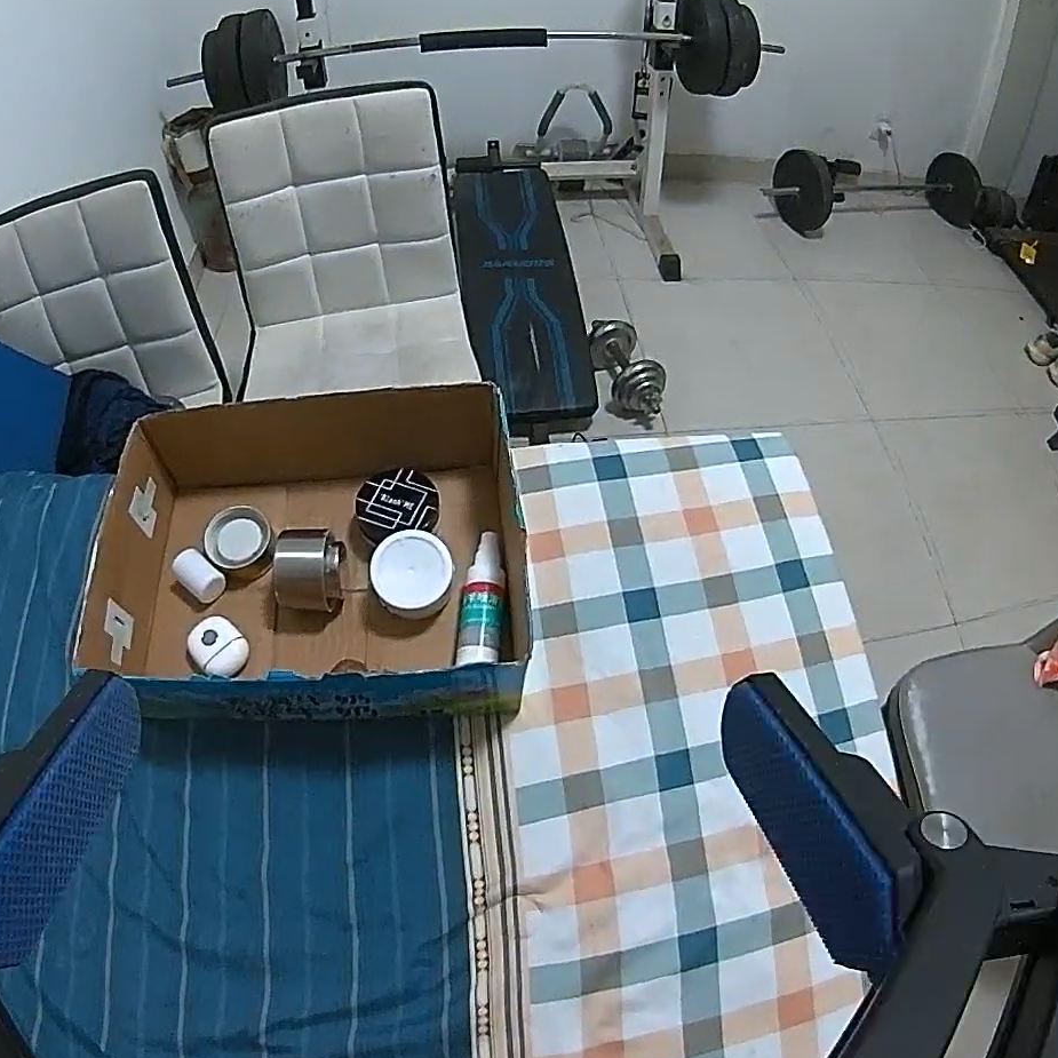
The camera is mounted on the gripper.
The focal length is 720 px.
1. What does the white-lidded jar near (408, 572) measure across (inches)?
Roughly 2.6in
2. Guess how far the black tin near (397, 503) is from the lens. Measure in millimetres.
Roughly 602mm
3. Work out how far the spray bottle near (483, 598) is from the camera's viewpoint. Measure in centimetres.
Roughly 54.1cm
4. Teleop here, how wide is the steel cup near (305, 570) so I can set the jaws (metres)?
Roughly 0.056m
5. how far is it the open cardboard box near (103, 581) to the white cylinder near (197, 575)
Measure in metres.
Roughly 0.086m
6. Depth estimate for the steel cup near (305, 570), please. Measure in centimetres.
Roughly 54.3cm
